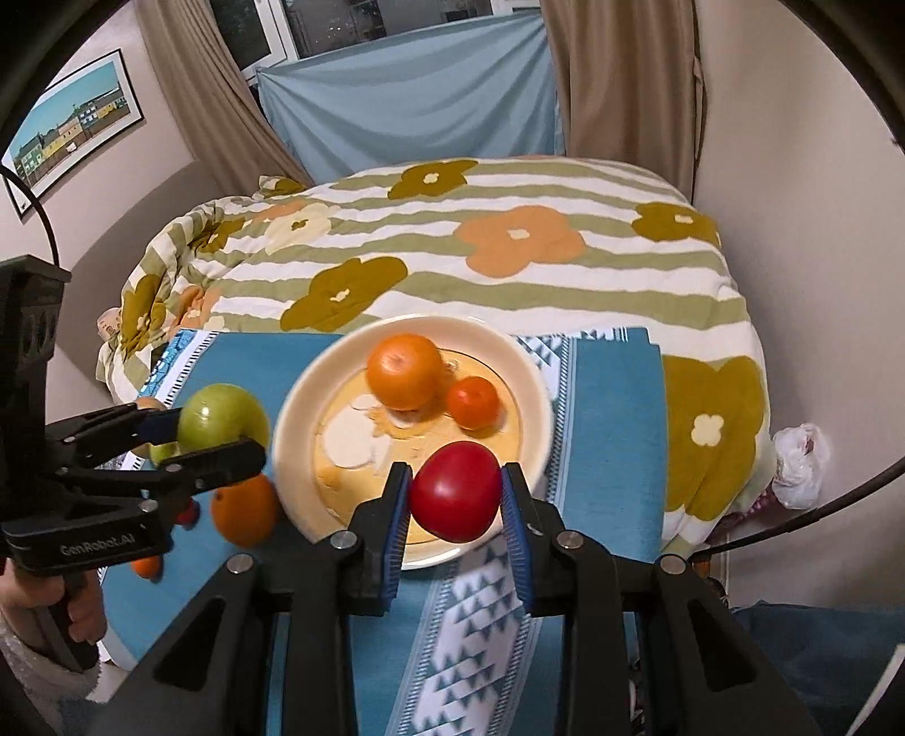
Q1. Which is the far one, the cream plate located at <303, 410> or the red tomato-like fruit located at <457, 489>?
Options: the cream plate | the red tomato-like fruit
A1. the cream plate

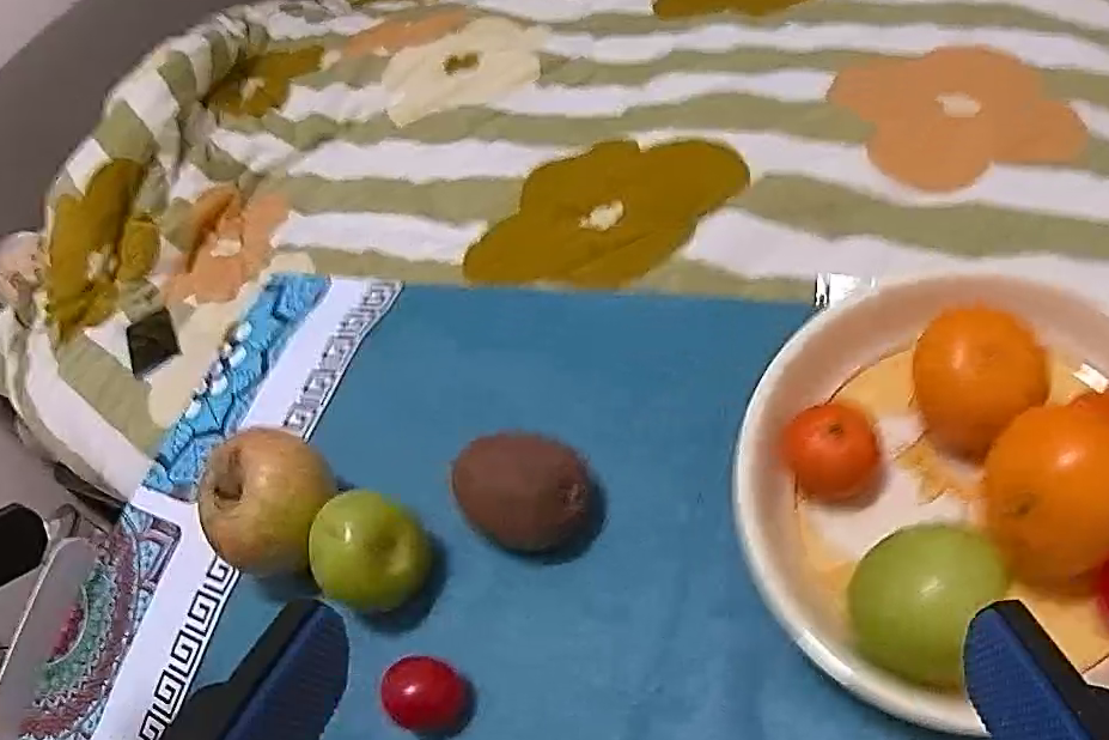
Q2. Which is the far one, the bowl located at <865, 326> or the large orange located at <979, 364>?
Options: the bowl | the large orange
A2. the bowl

